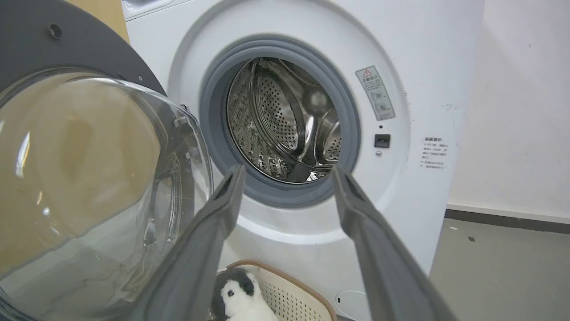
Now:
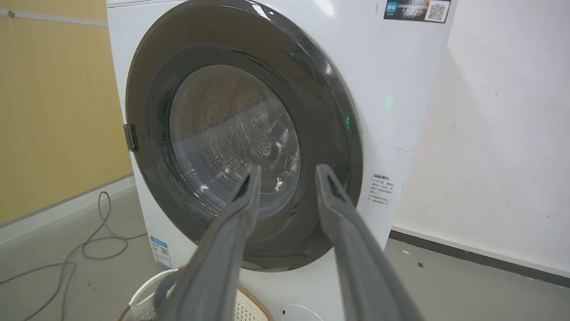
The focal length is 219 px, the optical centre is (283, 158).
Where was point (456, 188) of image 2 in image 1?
[500, 153]
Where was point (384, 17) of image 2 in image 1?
out of view
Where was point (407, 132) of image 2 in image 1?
[456, 85]
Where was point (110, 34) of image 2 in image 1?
[132, 47]
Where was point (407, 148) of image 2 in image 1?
[458, 103]
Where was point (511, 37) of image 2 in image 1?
out of view
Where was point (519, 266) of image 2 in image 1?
out of view
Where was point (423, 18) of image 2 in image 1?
out of view
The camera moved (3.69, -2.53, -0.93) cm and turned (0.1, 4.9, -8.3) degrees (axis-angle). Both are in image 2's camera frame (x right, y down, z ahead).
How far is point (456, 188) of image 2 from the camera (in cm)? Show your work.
Match in image 1: (500, 153)
Lens distortion: too large to triangulate
Depth by eye ≈ 77.1 cm
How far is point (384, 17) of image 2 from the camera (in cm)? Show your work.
Match in image 1: out of view, so can't triangulate
Depth by eye ≈ 26.6 cm
